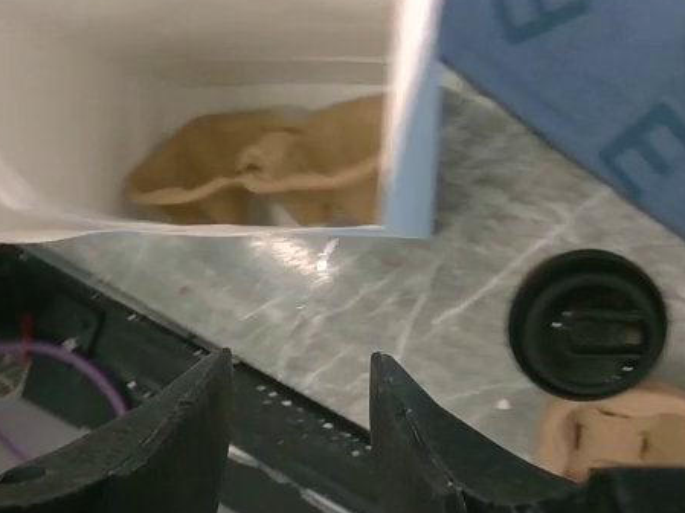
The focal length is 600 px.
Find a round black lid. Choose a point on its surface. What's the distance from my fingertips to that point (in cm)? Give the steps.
Where the fingertips would meet: at (298, 369), depth ≈ 14.9 cm
Round black lid: at (588, 316), depth ≈ 33.1 cm
Forward = object depth − fingertip depth = 33.1 − 14.9 = 18.2 cm
Right of the fingertips ≈ 15.4 cm
Down from the fingertips ≈ -0.6 cm
Straight-line distance = √(forward² + right² + down²) = √(18.2² + 15.4² + (-0.6)²) = 23.8 cm
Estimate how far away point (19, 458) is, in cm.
56.6
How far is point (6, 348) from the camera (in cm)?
52.4
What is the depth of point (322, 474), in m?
0.50
